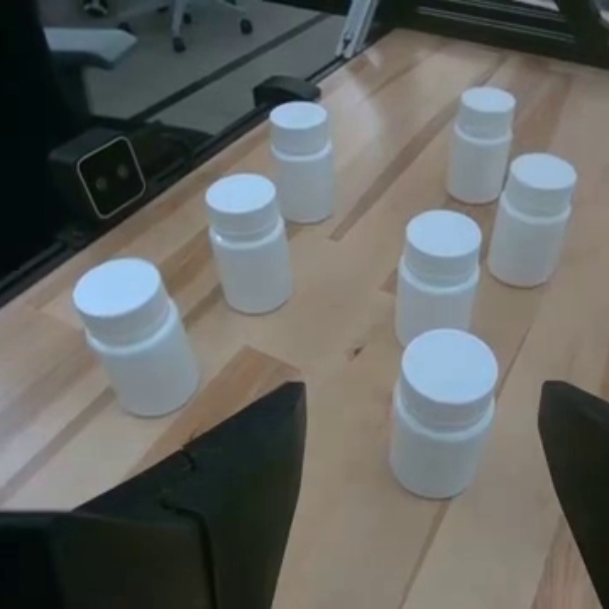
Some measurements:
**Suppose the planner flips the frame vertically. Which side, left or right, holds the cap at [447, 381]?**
right

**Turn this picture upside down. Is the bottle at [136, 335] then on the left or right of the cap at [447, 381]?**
right

